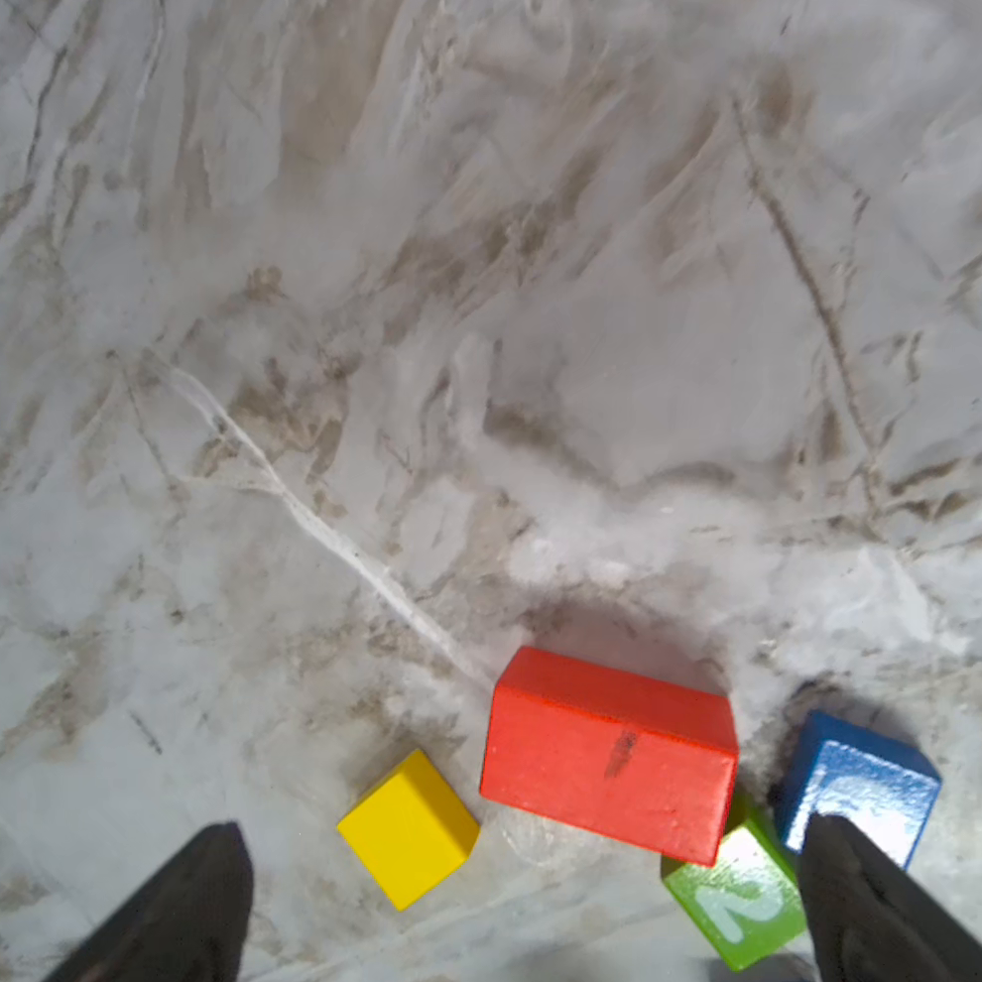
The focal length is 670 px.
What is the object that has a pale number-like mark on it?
a green block

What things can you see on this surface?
red, yellow, blue and green blocks

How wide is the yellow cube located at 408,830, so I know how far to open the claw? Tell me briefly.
About 33 millimetres across.

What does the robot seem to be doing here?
probably picking up or moving blocks

